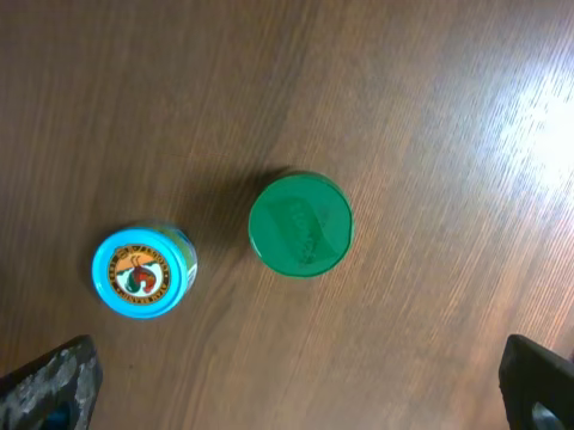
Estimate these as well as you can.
1. which is deeper the spot at pixel 514,87 or the spot at pixel 428,412
Answer in a sentence.
It would be the spot at pixel 428,412.
2. which is deeper the spot at pixel 506,35 or the spot at pixel 89,260
Answer in a sentence.
It would be the spot at pixel 89,260.
3. which is deeper the spot at pixel 539,397 or the spot at pixel 346,19
Answer in a sentence.
It would be the spot at pixel 346,19.
4. Let me know the depth of the spot at pixel 237,251. Tell me briefly.
Depth: 0.331 m.
